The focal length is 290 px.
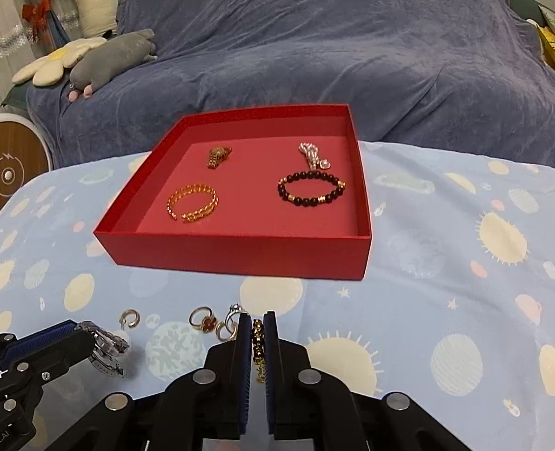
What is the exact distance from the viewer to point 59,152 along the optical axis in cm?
95.4

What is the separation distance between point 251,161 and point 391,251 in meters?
0.209

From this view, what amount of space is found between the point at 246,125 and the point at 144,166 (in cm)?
15.7

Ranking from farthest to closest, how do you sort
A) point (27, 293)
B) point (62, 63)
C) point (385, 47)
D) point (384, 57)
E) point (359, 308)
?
1. point (62, 63)
2. point (385, 47)
3. point (384, 57)
4. point (27, 293)
5. point (359, 308)

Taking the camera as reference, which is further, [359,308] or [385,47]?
[385,47]

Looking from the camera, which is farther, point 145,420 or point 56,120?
point 56,120

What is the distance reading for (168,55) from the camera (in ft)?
3.487

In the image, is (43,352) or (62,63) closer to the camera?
(43,352)

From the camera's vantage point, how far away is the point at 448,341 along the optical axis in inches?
6.85

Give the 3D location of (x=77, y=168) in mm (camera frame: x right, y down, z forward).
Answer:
(-377, -118, 444)

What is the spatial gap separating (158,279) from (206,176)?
0.157 meters

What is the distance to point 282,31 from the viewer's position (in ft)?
3.070

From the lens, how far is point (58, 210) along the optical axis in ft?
1.154

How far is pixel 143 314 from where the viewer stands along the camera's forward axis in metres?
0.217

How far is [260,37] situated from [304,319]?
1107mm

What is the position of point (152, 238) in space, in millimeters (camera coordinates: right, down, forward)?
(-101, 10, 218)

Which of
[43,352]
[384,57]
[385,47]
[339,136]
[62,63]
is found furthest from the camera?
[62,63]

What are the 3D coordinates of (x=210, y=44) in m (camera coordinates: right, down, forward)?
(-0.268, -0.776, 1.018)

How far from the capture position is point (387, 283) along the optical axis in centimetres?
21.7

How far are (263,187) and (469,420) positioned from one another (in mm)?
299

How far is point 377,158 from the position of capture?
0.328 meters

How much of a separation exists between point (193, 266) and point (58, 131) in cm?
117.1

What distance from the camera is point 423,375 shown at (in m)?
0.160
